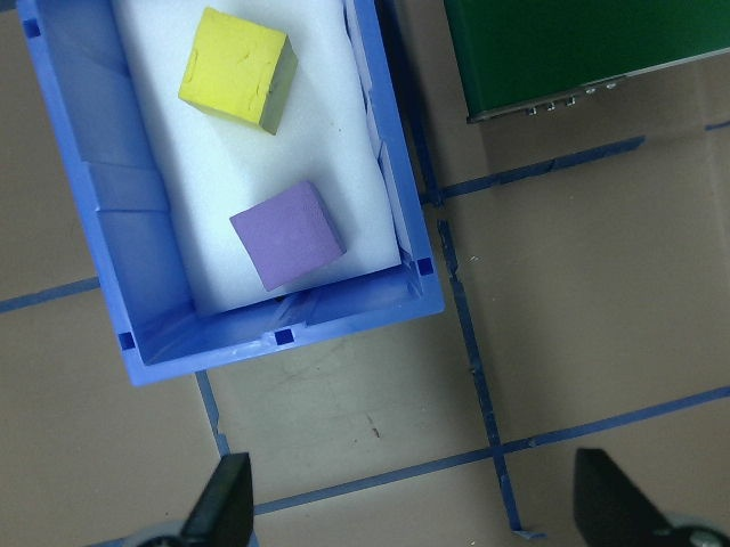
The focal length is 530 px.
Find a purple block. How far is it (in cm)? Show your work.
Location: (288, 236)
Edges: (250, 255), (328, 215)
Size in pixels = √((328 − 250)² + (255 − 215)²) = 88 px
Real size ≈ 6.1 cm
Distance from the camera = focal length × real size ÷ size in pixels = 530 × 6.1 ÷ 88 = 36.7 cm
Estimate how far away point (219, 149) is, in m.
0.414
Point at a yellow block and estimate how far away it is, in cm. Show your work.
Location: (235, 71)
Edges: (189, 54), (289, 86)
Size in pixels = √((289 − 189)² + (86 − 54)²) = 105 px
Real size ≈ 7.4 cm
Distance from the camera = focal length × real size ÷ size in pixels = 530 × 7.4 ÷ 105 = 37.4 cm
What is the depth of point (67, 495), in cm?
48.6
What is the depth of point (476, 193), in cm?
45.0
